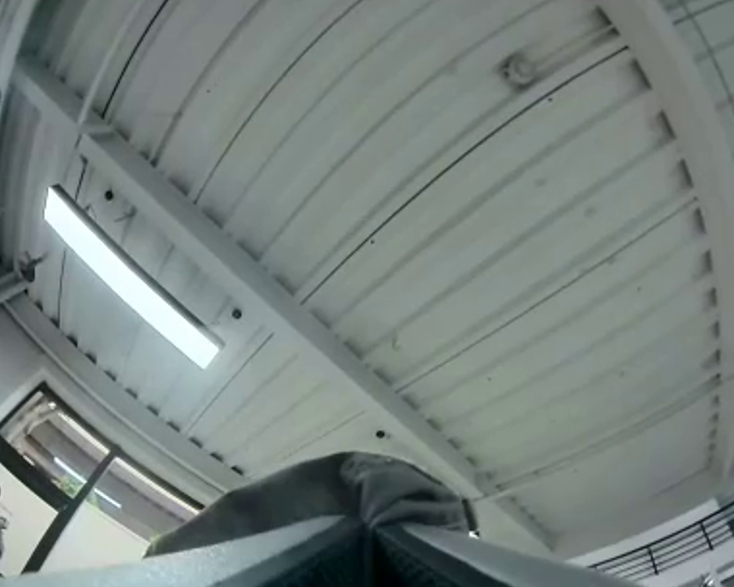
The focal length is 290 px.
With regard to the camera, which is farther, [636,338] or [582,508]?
[582,508]

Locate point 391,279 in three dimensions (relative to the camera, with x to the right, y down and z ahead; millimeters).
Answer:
(108, -67, 1334)

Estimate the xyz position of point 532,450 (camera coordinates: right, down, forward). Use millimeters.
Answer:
(1140, 1011, 1598)

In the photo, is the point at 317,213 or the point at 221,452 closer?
the point at 317,213

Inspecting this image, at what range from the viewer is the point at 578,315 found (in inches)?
48.45

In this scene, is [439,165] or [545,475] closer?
[439,165]

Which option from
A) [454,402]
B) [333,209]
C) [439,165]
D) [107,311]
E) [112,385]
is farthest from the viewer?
[112,385]

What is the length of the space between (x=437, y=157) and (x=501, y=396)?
1253mm

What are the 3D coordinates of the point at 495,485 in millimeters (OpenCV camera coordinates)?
(996, 1409, 1755)

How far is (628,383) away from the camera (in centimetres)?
129.0

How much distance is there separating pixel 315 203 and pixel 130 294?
3.004 ft

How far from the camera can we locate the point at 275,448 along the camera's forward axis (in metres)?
1.965

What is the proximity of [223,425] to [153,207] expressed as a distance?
161.4 cm

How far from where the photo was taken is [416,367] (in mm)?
1493

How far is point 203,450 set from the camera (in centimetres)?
213.4

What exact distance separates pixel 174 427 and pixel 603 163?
129.88 inches

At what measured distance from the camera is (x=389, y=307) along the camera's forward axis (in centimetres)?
138.8

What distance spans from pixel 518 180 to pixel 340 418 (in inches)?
62.79

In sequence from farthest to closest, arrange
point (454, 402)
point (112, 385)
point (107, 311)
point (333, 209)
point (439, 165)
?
point (112, 385) → point (107, 311) → point (454, 402) → point (333, 209) → point (439, 165)

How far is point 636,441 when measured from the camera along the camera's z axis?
1418 millimetres

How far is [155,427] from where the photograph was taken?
1.980 meters

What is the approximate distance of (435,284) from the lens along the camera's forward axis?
4.305ft

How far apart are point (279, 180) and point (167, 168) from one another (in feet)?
1.970
